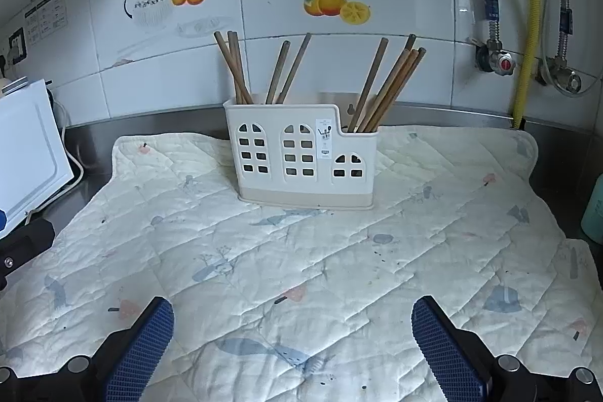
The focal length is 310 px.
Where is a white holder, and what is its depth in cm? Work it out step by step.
Position in the image: (292, 153)
Edge pixels: (232, 151), (375, 151)
Size in pixels = 375 - 232 = 143 px
Real size: about 18.8 cm
Distance from the camera = focal length * real size / size in pixels = 310 * 18.8 / 143 = 40.8 cm
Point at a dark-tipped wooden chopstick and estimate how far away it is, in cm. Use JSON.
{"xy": [295, 64], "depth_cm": 38.3}
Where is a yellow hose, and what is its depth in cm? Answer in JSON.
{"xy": [526, 60], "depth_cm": 34.0}
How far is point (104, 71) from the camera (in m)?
0.508
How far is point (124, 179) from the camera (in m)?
0.550
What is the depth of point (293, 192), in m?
0.418
